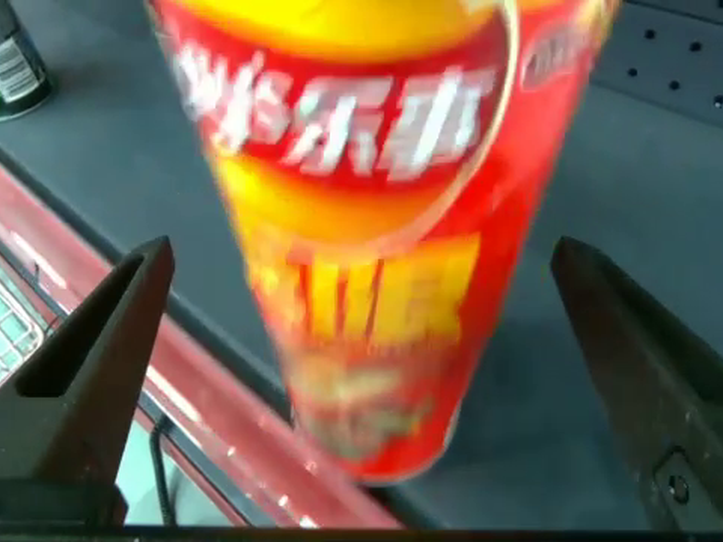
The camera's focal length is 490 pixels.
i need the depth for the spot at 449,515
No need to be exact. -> 0.18 metres
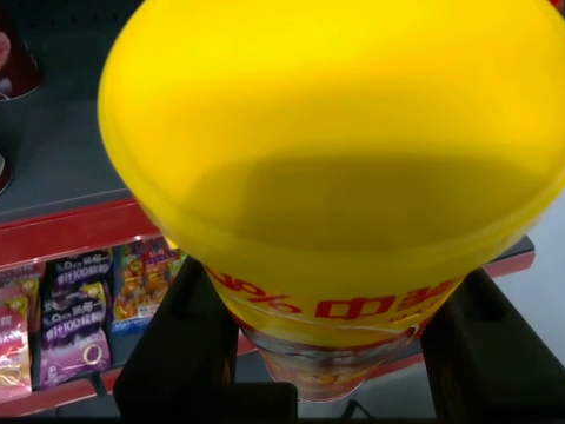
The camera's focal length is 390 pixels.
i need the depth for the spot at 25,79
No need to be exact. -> 0.41 metres
